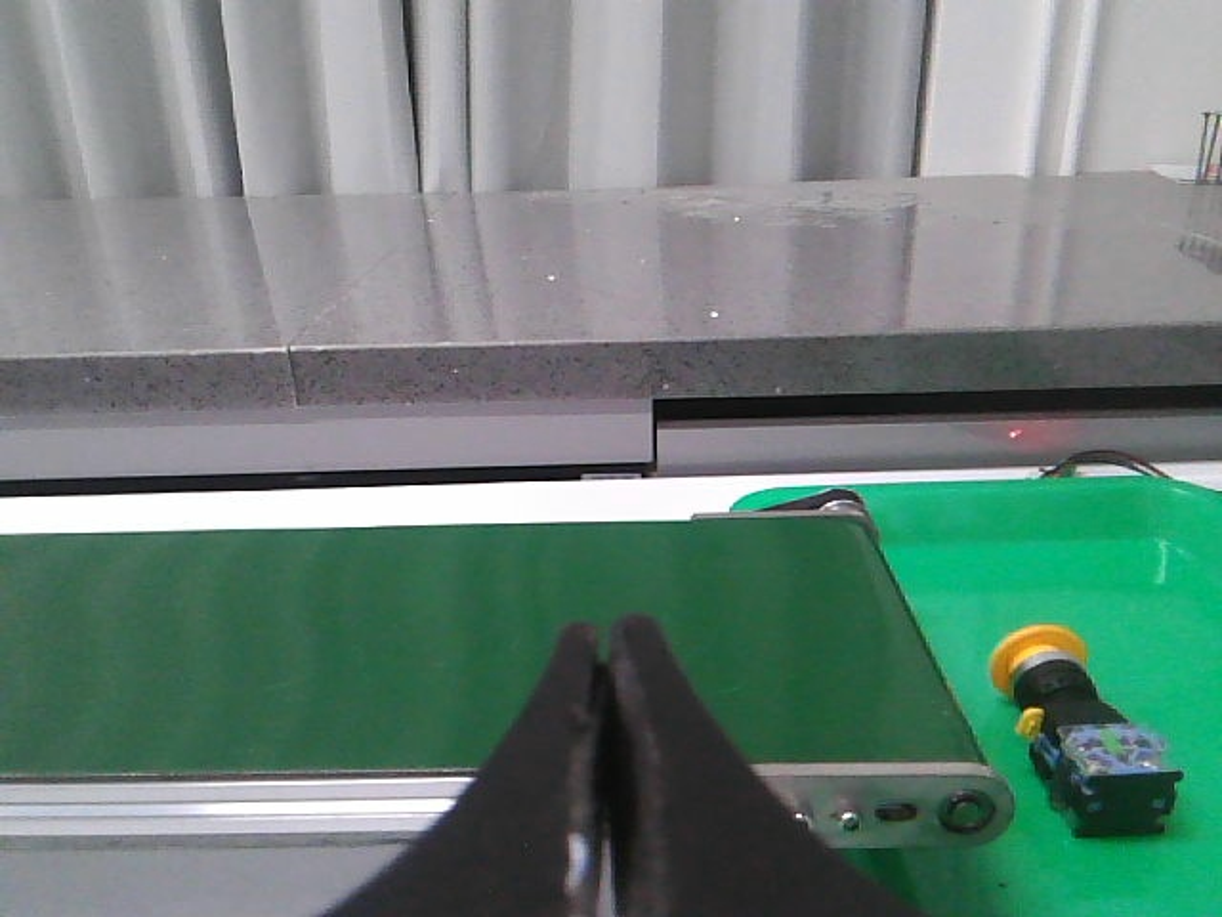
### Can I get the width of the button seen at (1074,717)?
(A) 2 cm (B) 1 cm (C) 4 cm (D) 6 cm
C

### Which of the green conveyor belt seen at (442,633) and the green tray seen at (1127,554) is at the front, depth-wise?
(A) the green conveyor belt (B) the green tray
A

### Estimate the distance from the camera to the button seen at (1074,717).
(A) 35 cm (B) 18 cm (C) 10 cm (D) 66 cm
A

